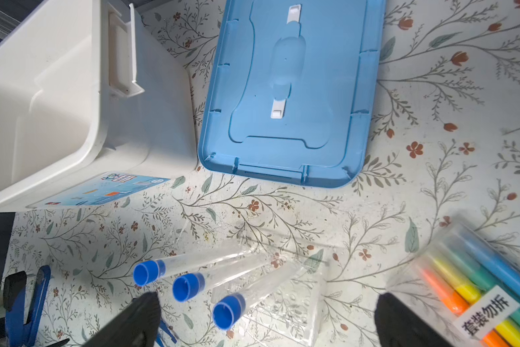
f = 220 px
Q: How much reach is still needed along the approach axis to get level with the blue lid at (x=291, y=96)?
A: 268 millimeters
Q: Which way should you move, and how far in each direction, so you point directly at the blue lid at (x=291, y=96)?
A: Right by 37 millimeters and up by 41 millimeters
Q: how far is the blue-capped test tube at (x=192, y=283) in front of gripper along the direction its pointing
A: 45 millimeters
Q: How far left/right must the TCP travel to sit in line with the highlighter pack at (x=483, y=305)?
A: Right by 192 millimeters
Q: Tell me whether the highlighter pack at (x=483, y=305) is above or below the gripper axis in the wrist view, and how far.
A: Down by 94 millimeters
Q: How far to the side of the end effector does the blue-capped test tube at (x=192, y=283) lie?
A: Left by 50 millimeters
